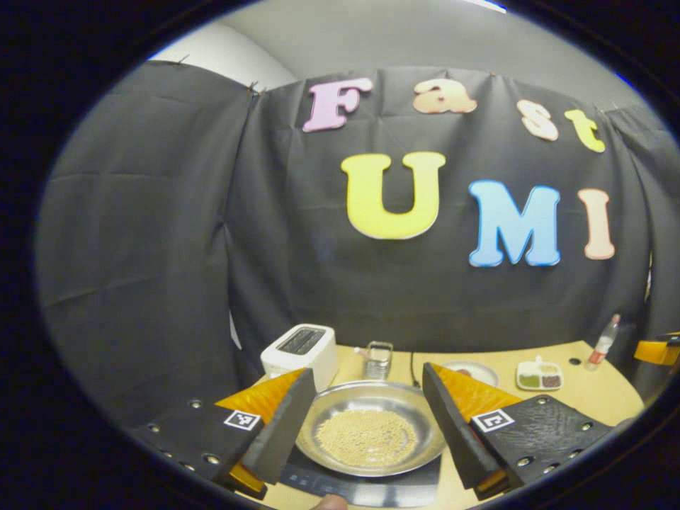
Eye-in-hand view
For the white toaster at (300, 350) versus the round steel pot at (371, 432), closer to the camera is the round steel pot.
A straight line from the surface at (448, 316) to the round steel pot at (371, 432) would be 51.8 centimetres long.
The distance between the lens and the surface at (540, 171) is 51.7 centimetres.
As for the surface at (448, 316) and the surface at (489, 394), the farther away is the surface at (448, 316).
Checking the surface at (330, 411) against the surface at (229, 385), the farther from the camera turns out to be the surface at (229, 385).
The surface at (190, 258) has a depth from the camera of 70.1 centimetres.
